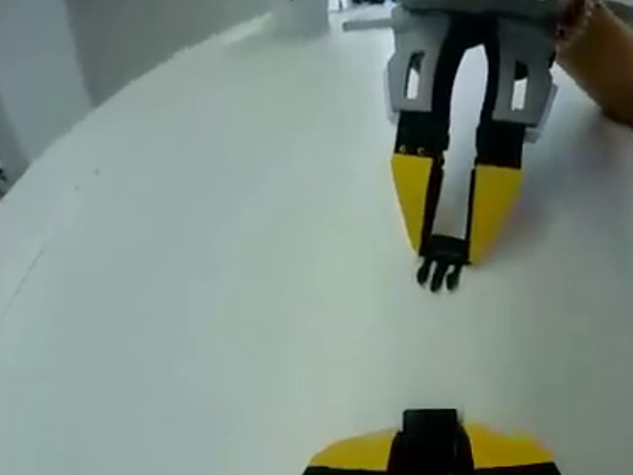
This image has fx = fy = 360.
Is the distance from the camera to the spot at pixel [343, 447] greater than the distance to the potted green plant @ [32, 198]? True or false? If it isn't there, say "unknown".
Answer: unknown
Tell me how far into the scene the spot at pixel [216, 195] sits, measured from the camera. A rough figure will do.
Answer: The spot at pixel [216, 195] appears at a camera distance of 25 centimetres.
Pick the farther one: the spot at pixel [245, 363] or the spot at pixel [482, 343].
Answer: Ranking the spot at pixel [245, 363] and the spot at pixel [482, 343] by depth, the farther comes out as the spot at pixel [245, 363].
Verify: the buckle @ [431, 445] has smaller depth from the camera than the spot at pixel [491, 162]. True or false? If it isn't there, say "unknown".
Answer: True.
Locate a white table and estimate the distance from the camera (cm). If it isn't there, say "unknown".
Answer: [168, 314], 18 centimetres
